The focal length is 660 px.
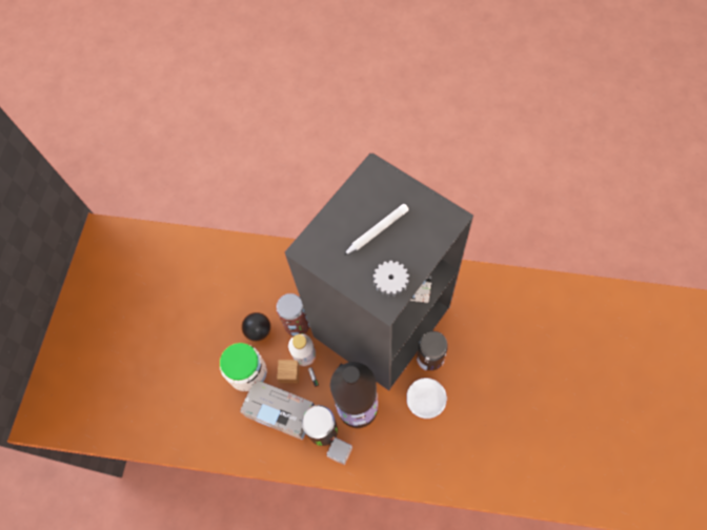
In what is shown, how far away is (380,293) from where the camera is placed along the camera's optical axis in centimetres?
107.3

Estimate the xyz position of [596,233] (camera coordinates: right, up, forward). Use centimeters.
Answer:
(88.1, 11.3, 235.7)

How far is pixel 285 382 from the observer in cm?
148.9

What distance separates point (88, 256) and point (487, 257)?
1322mm

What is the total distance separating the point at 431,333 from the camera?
1.408 metres

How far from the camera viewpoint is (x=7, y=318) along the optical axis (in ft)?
4.673

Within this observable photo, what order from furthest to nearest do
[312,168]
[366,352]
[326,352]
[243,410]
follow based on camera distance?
[312,168]
[326,352]
[243,410]
[366,352]

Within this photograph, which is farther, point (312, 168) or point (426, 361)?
point (312, 168)

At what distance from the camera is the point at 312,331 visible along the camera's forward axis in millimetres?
1492

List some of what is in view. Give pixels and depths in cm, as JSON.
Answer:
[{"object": "ball", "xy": [256, 326], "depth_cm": 148.7}, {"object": "bottle", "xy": [355, 394], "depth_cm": 121.5}, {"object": "cube", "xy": [288, 371], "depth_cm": 146.6}, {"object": "jar", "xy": [242, 366], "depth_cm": 141.4}]

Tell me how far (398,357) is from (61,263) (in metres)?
0.828

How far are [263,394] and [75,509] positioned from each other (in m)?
1.042

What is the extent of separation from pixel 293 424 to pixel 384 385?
8.55 inches

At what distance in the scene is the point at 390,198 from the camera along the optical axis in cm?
114.2

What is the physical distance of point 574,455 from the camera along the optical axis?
1.403 metres

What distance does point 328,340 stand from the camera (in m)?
1.454

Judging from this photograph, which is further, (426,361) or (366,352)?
(426,361)

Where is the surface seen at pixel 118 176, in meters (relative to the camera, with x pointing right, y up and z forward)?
(-0.888, 0.336, 2.545)
